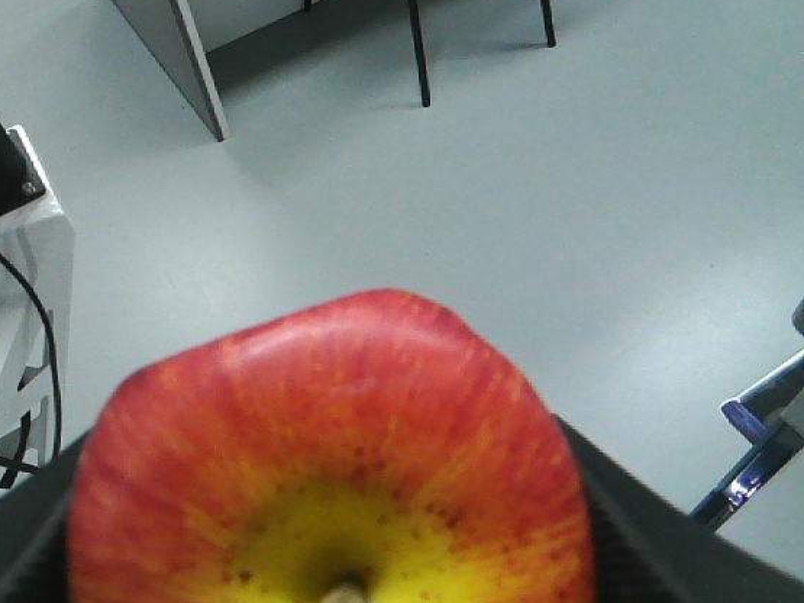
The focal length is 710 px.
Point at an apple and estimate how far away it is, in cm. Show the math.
Location: (333, 438)
Opposite edges: (78, 471), (577, 471)
Size in the image = 577 - 78 = 499 px
Actual size ≈ 6.3 cm
Distance = focal length × actual size / size in the image = 710 × 6.3 / 499 = 9.0 cm
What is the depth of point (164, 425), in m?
0.087
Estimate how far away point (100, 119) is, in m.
1.761
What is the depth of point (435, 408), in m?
0.089
